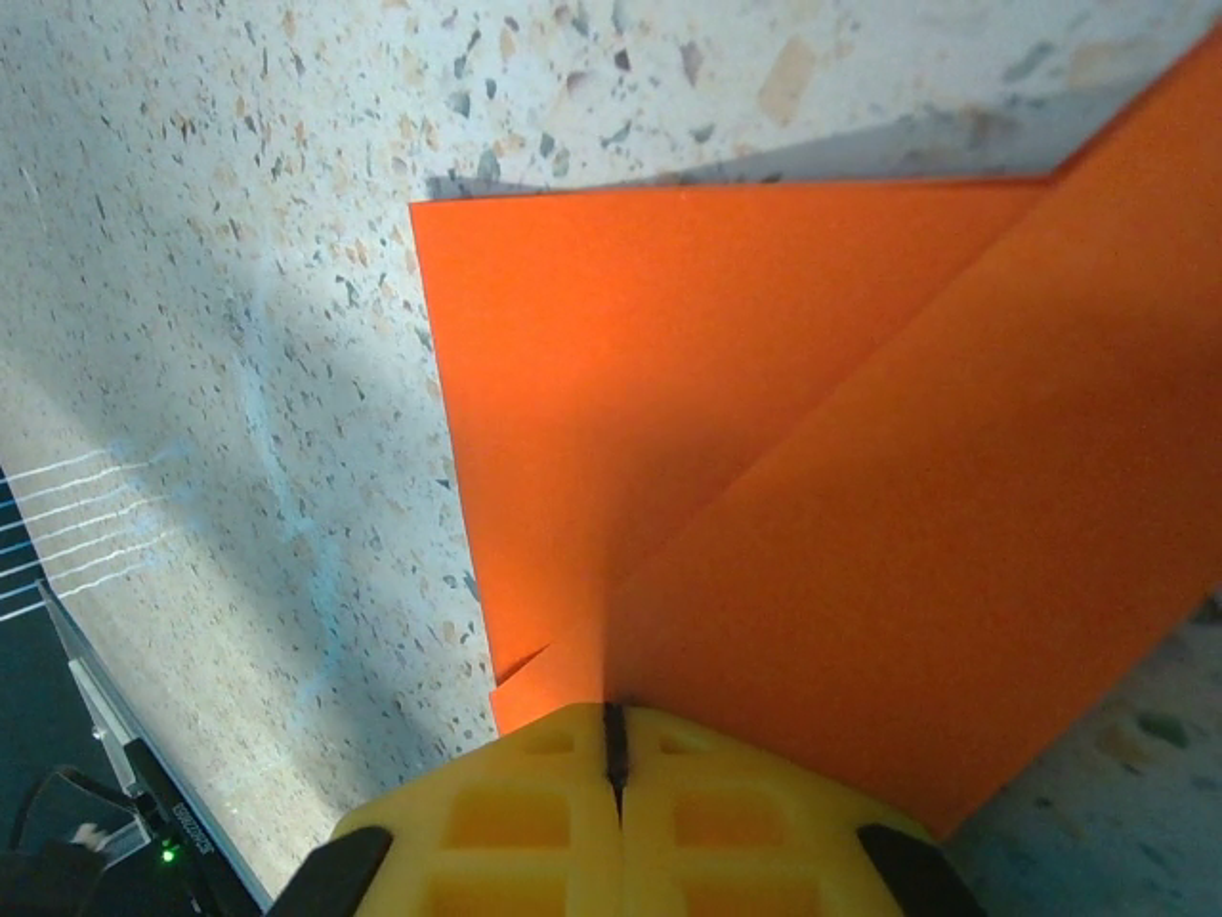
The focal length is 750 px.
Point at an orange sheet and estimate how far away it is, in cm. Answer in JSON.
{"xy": [969, 520], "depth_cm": 5.4}
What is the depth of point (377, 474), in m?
0.118
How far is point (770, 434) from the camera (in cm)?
6.4
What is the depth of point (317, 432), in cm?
12.8
